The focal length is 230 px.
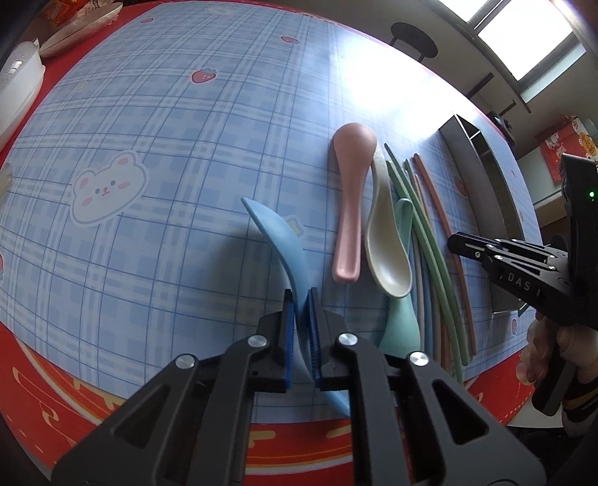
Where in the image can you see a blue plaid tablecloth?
(168, 131)

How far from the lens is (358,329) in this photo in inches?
5.60

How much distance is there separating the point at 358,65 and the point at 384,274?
309mm

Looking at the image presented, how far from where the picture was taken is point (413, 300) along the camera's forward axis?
15.7 centimetres

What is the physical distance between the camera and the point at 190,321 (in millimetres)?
113

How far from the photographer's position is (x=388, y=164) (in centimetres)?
18.5

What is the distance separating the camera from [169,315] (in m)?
0.11

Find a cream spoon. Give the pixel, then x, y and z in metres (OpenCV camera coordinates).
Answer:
(387, 246), at (0.062, 0.004, 0.154)

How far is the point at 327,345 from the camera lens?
8.0cm

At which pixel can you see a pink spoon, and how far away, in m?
(351,186), 0.162 m

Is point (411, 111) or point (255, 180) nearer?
point (255, 180)

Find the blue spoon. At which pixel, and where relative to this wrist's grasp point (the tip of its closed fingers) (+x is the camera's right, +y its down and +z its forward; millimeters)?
[278, 239], offset (-9, -35, -26)

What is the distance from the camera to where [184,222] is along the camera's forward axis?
0.421 feet

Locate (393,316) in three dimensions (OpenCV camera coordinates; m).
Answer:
(0.064, 0.051, 0.141)

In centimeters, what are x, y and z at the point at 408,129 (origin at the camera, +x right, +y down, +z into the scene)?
(13.4, -13.6, 23.6)

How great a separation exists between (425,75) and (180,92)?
0.50m

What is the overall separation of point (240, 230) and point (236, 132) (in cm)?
8.0

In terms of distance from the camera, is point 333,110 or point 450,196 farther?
point 450,196

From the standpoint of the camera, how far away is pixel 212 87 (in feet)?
0.55

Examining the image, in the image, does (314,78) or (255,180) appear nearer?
(255,180)

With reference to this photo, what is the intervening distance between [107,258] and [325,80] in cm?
26.7
